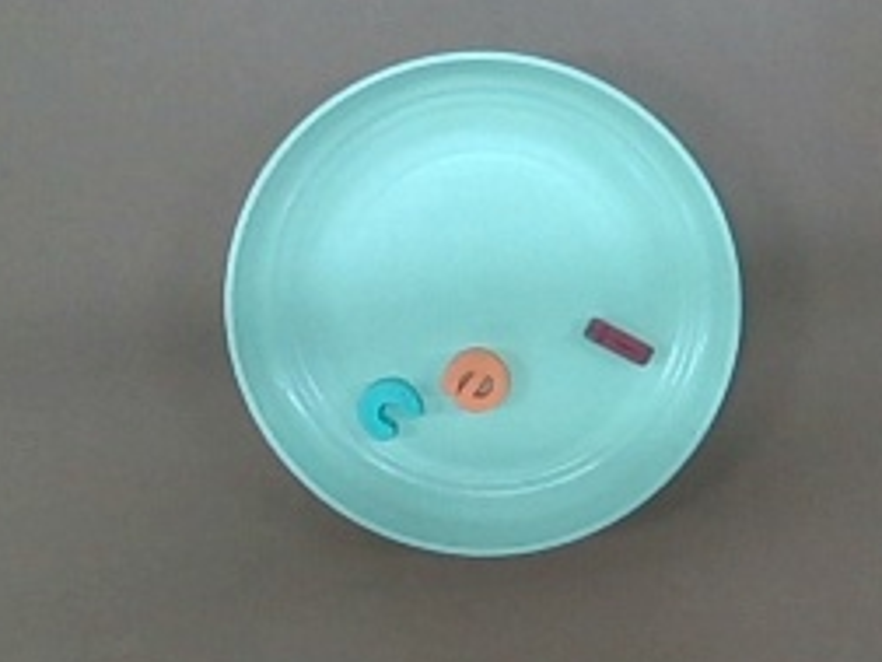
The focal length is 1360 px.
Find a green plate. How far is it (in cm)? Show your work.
Pixel: (481, 201)
Opposite edges: (302, 124), (664, 485)
Apparent span = sqrt((664 - 302)^2 + (485 - 124)^2) = 511 px
True span: about 19.9 cm
Distance = focal length * true span / apparent span = 1360 * 19.9 / 511 = 53.0 cm
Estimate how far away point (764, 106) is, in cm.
53.9
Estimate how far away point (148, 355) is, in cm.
55.0
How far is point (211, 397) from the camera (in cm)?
55.4
